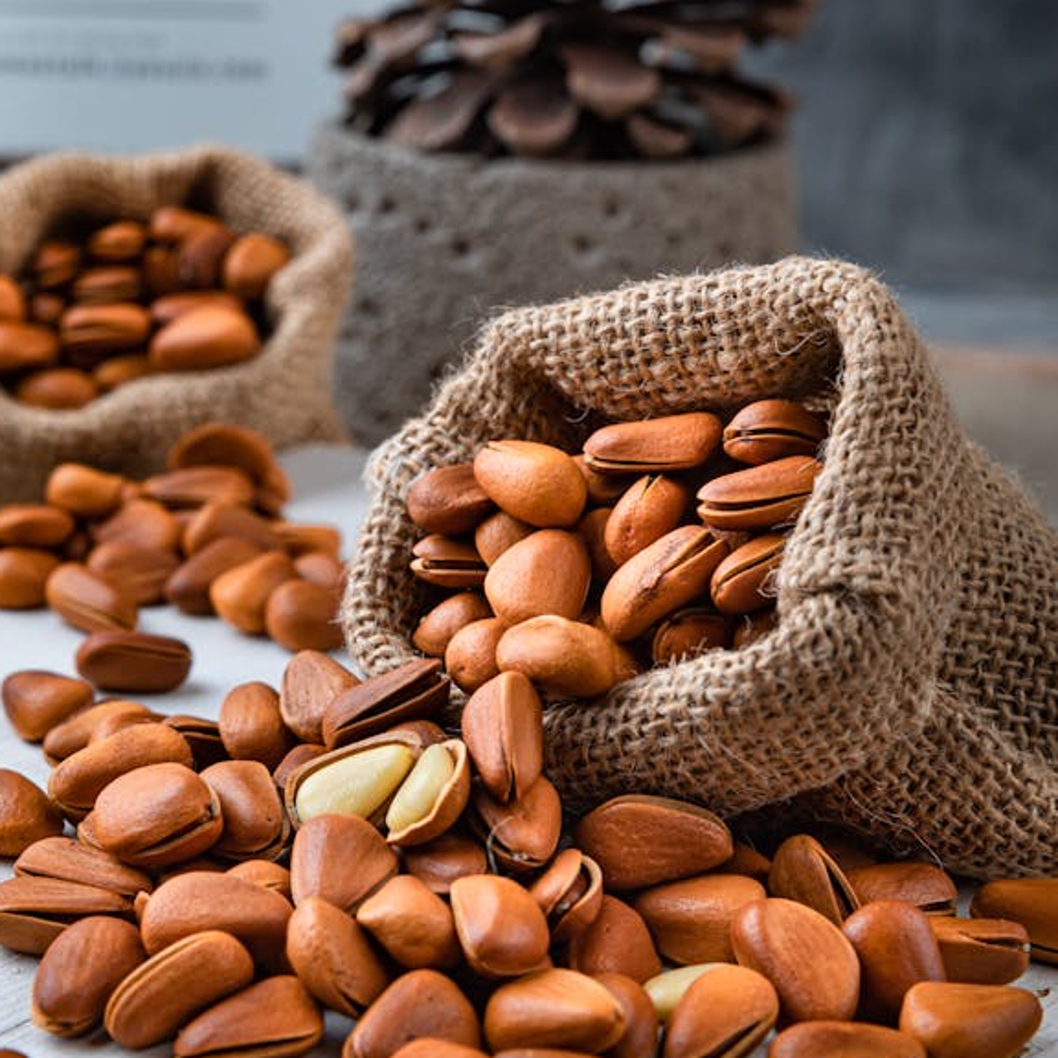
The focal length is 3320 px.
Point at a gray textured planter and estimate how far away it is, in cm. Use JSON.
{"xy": [517, 248], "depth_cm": 60.0}
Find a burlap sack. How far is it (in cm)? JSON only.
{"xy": [127, 423], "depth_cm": 55.0}
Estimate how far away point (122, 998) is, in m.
0.384
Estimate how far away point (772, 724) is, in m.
0.398
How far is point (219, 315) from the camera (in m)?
0.558
